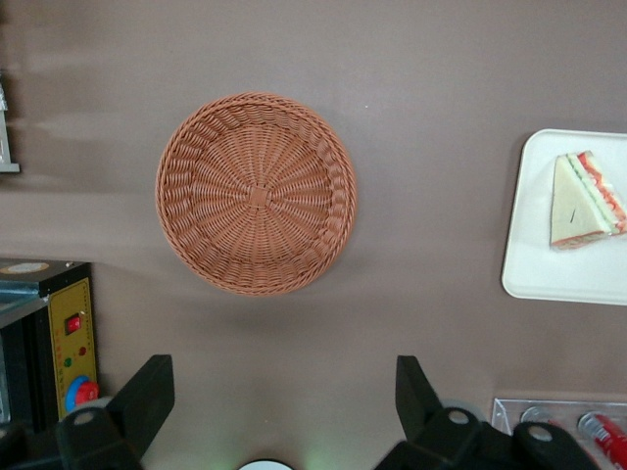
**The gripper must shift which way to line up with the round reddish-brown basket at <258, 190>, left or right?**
I'd say left.

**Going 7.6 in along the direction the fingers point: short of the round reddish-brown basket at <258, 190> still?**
yes

